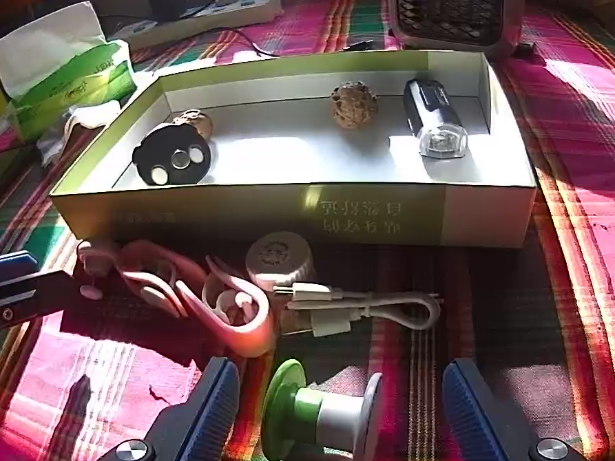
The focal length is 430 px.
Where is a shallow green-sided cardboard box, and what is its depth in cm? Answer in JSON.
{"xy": [270, 210], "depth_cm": 17.8}
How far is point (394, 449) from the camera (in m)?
0.128
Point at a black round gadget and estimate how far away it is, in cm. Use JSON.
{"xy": [172, 159], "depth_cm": 21.7}
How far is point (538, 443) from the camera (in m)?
0.074
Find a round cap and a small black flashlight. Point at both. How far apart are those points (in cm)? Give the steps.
Round cap: pixel (278, 259), depth ~ 16.7 cm
Small black flashlight: pixel (433, 117), depth ~ 21.6 cm
Gap across the image ~ 10.7 cm
Depth gap = 21.6 - 16.7 = 4.9 cm
Distance = sqrt(gap across the image**2 + depth gap**2) = sqrt(10.7**2 + 4.9**2) = 11.8 cm
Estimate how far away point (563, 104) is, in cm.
26.2
